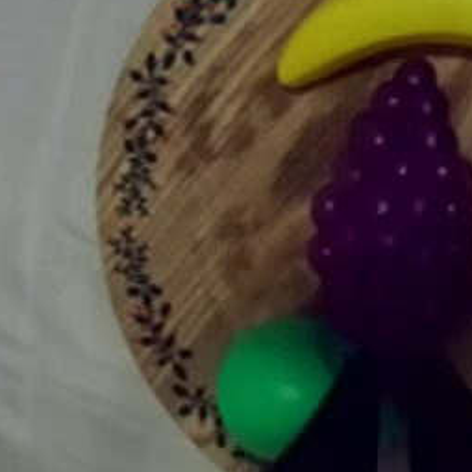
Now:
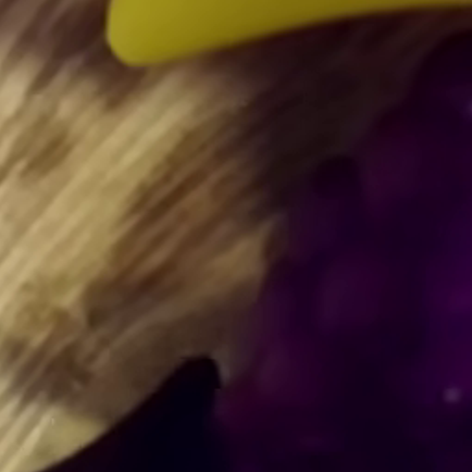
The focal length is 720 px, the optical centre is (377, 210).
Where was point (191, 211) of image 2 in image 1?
[308, 163]
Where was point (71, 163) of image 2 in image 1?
[255, 144]
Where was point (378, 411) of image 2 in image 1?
[373, 171]
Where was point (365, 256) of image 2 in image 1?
[370, 125]
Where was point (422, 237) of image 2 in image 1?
[389, 116]
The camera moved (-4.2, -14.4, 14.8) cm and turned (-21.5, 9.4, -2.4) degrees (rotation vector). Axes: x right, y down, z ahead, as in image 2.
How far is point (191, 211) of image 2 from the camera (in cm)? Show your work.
In image 1: (308, 163)
Lens distortion: small
With the camera's turn undone = (308, 163) rotated by (21.5, -9.4, 2.4) degrees = (179, -143)
Disparity in y = -143 − 211 = -354 px
Pixels from centre = -143 − 210 = -353 px
Depth = (focal length × move down − pixels from centre × move ahead) ÷ disparity = (720 × (-14.4) − (-353) × 14.8) ÷ (-354) = (-10368 − (-5224.4)) ÷ (-354) = -5143.6 ÷ (-354) = 14.5 cm
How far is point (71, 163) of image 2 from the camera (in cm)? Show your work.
In image 1: (255, 144)
Lens distortion: too large to triangulate
Depth ≈ 14.1 cm
